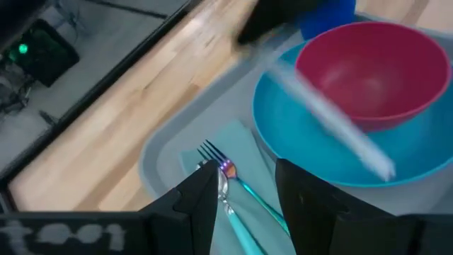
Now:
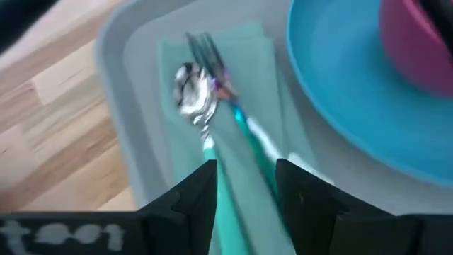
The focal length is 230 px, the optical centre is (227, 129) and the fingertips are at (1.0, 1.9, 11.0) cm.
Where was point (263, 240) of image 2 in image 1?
out of view
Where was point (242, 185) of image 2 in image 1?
[262, 234]
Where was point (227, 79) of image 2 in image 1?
[229, 163]
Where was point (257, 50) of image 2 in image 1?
[242, 137]
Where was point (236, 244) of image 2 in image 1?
out of view
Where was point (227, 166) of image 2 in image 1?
[247, 222]
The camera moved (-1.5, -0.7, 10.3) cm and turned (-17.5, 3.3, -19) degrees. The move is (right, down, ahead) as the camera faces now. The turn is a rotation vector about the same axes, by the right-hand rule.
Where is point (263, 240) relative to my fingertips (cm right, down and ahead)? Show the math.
Same point in image 1: out of view, so can't triangulate
Depth: about 17.3 cm
Right of the camera = (x - centre x) * depth / focal length = (263 - 227) * 17.3 / 230 = 2.7 cm
Down from the camera = (y - centre y) * depth / focal length = (240 - 129) * 17.3 / 230 = 8.3 cm
Offset = (right, down, depth) - fingertips = (2.7, 8.3, 17.3) - (1.0, 1.9, 11.0) = (1.7, 6.4, 6.3) cm
Between the fingers? no
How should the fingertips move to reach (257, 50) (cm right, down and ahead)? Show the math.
Same point in image 1: (242, 137)
Lens distortion: small
Without the rotation = (242, 137) rotated by (17.5, -3.3, 19) degrees = (238, 69)
Disparity in x = 238 - 257 = -19 px
Pixels from centre = 238 - 227 = 11 px
Depth = (focal length * move right - pixels from centre * move ahead) / disparity = (230 * (-1.5) - 11 * 10.3) / (-19) = (-345 - 113.3) / (-19) = -458.3 / (-19) = 24.1 cm
Right of the camera = (x - centre x) * depth / focal length = (257 - 227) * 24.1 / 230 = 3.1 cm
Down from the camera = (y - centre y) * depth / focal length = (50 - 129) * 24.1 / 230 = -8.3 cm
Offset = (right, down, depth) - fingertips = (3.1, -8.3, 24.1) - (1.0, 1.9, 11.0) = (2.1, -10.2, 13.1) cm
Between the fingers? no
